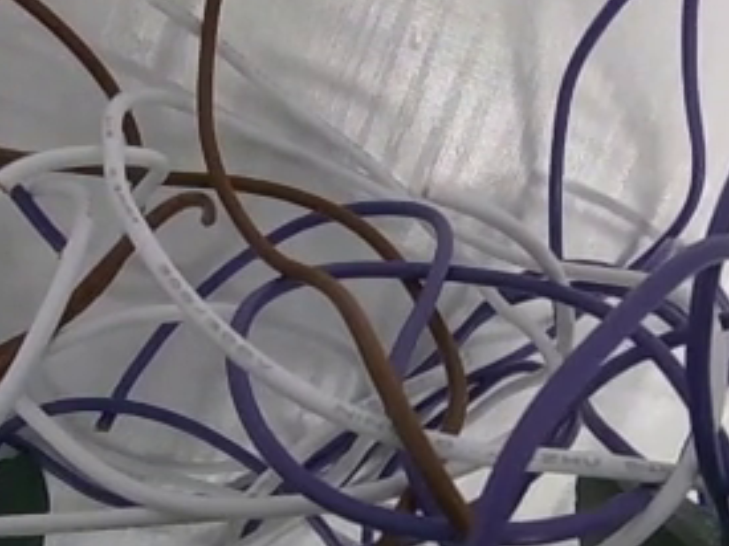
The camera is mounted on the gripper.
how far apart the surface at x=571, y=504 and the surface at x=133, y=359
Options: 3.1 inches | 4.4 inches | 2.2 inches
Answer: 3.1 inches
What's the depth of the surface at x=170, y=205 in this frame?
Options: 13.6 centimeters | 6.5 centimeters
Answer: 13.6 centimeters
